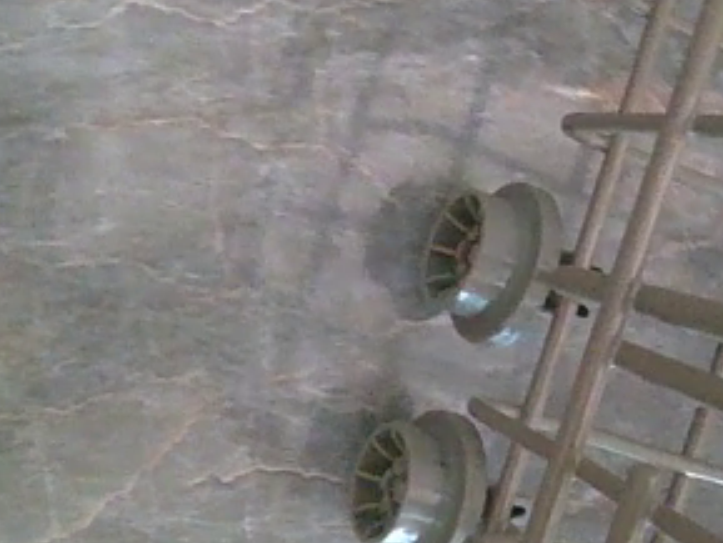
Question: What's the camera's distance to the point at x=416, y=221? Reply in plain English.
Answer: About 0.222 m.

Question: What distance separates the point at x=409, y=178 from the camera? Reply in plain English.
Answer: 0.221 m, roughly.

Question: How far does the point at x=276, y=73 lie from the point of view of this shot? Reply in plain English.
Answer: Roughly 0.209 m.

